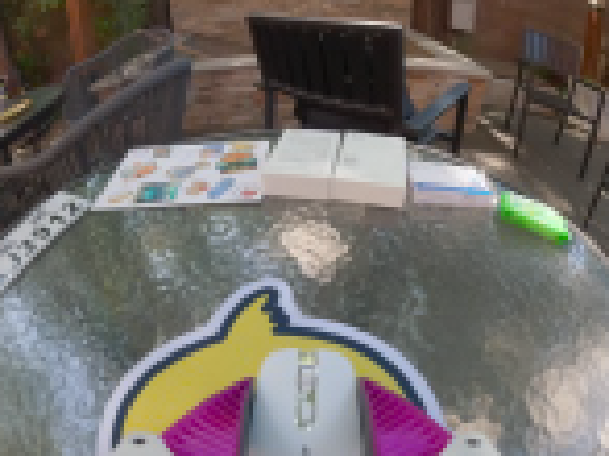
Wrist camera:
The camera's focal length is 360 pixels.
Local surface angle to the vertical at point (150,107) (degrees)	20 degrees
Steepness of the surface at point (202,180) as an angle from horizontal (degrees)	2 degrees
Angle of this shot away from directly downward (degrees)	50 degrees
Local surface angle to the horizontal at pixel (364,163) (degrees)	0 degrees
